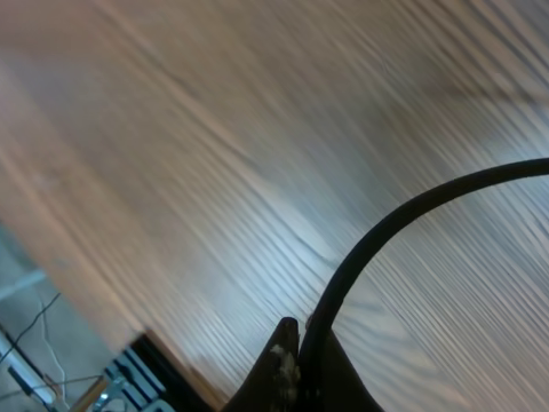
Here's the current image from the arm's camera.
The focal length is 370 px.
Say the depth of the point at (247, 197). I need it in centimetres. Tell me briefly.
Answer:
From where the picture was taken, the point at (247, 197) is about 26.8 centimetres away.
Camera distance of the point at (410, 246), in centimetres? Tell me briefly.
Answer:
The point at (410, 246) appears at a camera distance of 22.4 centimetres.
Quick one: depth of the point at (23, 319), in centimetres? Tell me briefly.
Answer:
The point at (23, 319) sits 174.5 centimetres from the camera.
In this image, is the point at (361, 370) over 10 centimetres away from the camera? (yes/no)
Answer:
yes
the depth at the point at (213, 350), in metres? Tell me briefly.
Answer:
The camera is separated from the point at (213, 350) by 0.323 metres.
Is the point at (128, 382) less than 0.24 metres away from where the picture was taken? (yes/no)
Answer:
no
